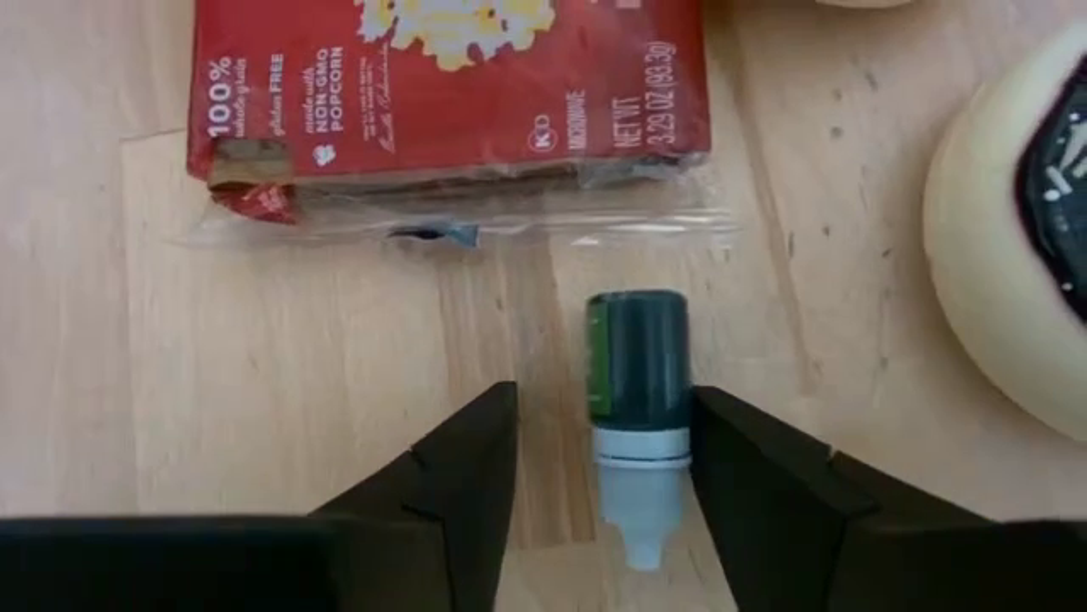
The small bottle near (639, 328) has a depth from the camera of 0.090 m.
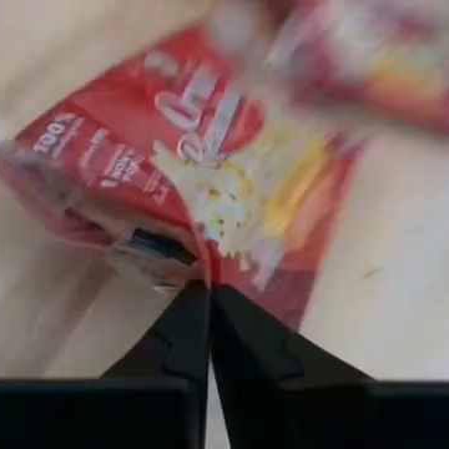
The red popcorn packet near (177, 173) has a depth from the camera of 0.115 m.
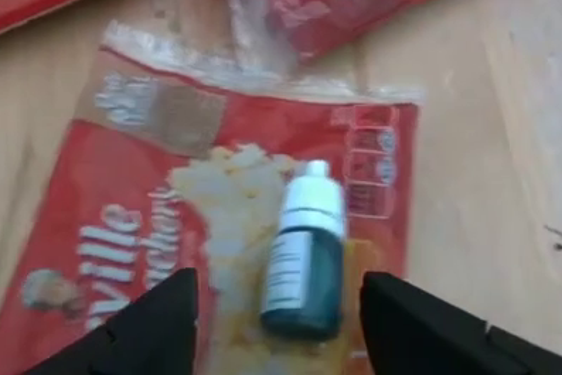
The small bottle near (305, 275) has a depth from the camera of 0.101 m.
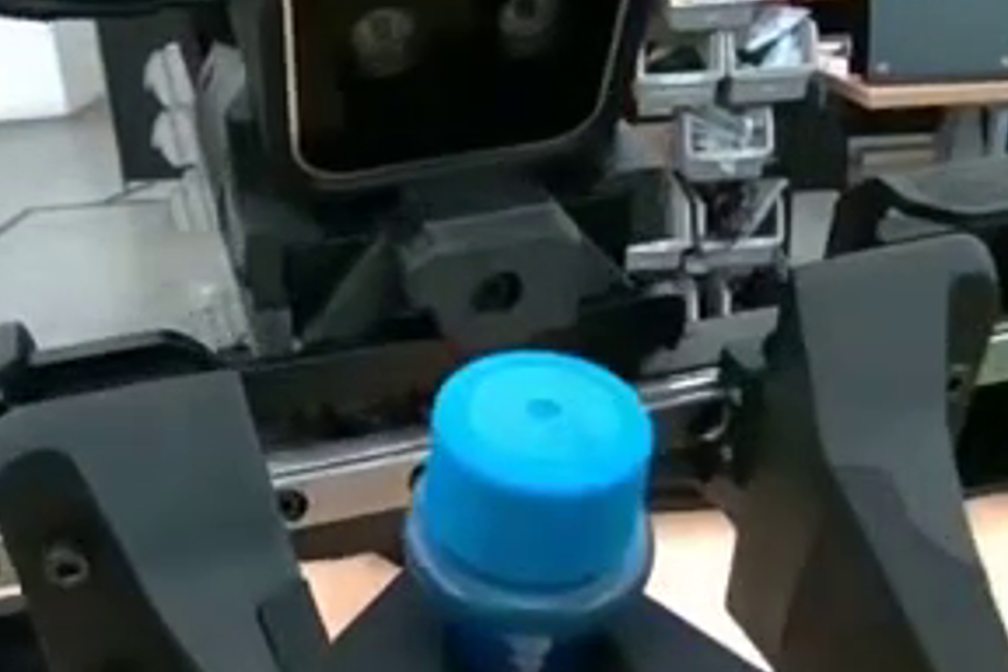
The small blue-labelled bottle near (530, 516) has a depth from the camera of 0.080 m.
